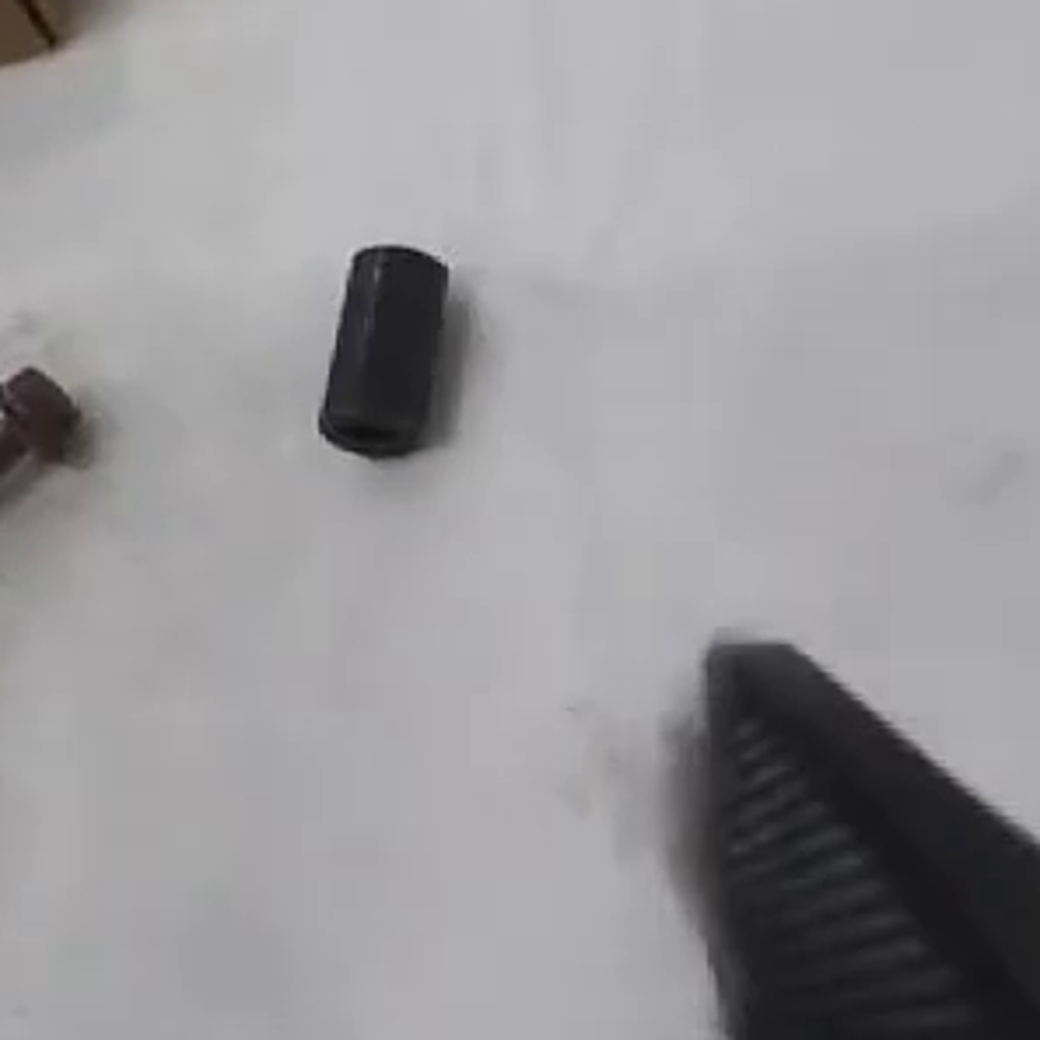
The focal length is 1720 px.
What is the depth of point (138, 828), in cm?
27.5
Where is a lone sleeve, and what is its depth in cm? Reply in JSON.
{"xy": [390, 351], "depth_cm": 28.6}
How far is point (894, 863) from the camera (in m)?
0.088
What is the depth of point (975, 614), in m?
0.246
